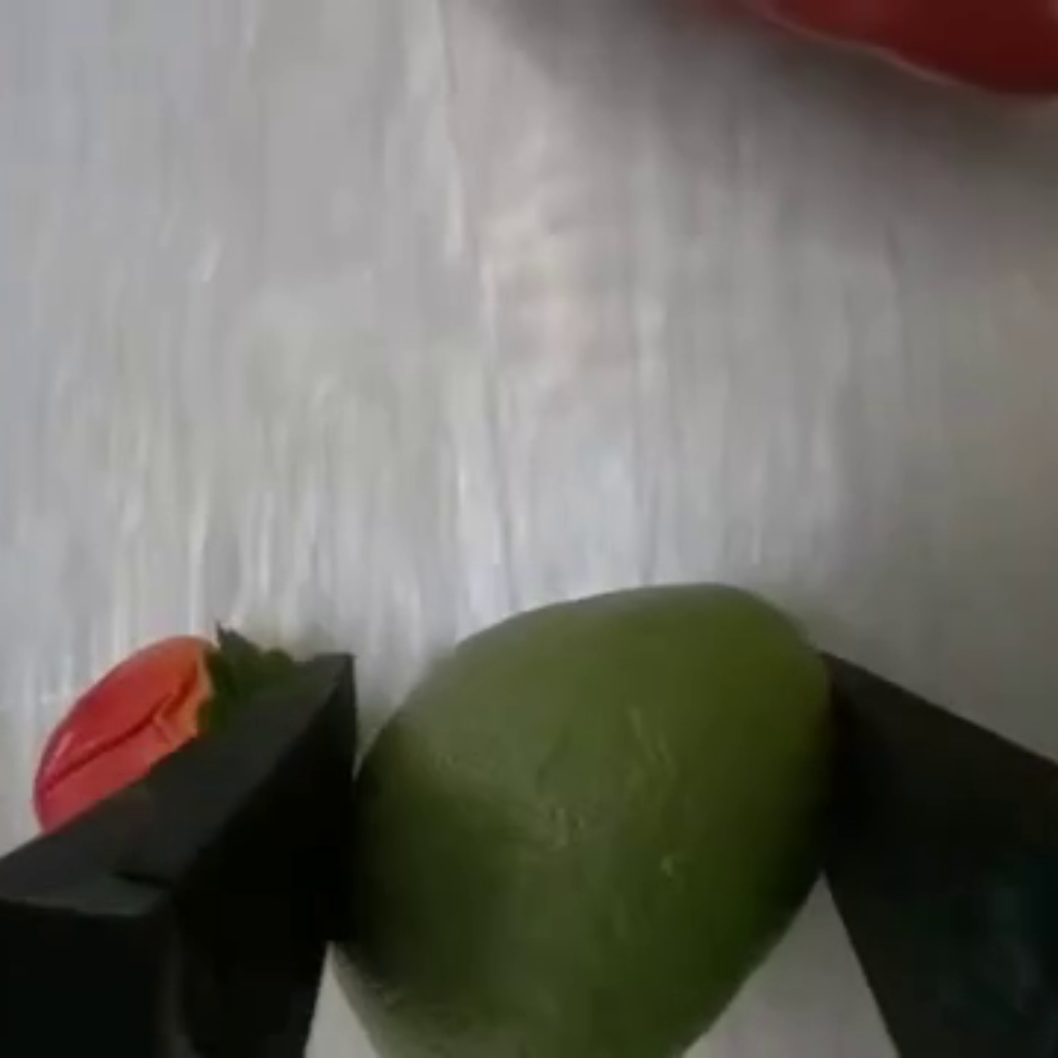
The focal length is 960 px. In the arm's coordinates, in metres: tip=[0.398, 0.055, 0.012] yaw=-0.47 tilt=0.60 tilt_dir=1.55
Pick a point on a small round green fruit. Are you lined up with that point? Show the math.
Small round green fruit: pixel (586, 809)
Where the gripper would land if lowered vertically: (575, 704)
Offset right in the picture ≈ 0.007 m
Offset up in the picture ≈ -0.010 m
Picture right, in the arm's axes = (cos(yaw), sin(yaw)) = (cos(-0.47), sin(-0.47)) = (0.892, -0.453)
Picture up, in the arm's axes = (-sin(yaw), cos(yaw)) = (0.453, 0.892)
Move = offset right × picture right + offset up × picture up = 0.007 × (0.892, -0.453) + (-0.010) × (0.453, 0.892) = (0.002, -0.012) m
Goal = tip + move = (0.398, 0.055) + (0.002, -0.012) = (0.400, 0.043) m
Length of the move = √(0.002² + (-0.012)²) = 0.012 m
Lined up (within 0.02 m)? 0.012 < 0.02, so yes
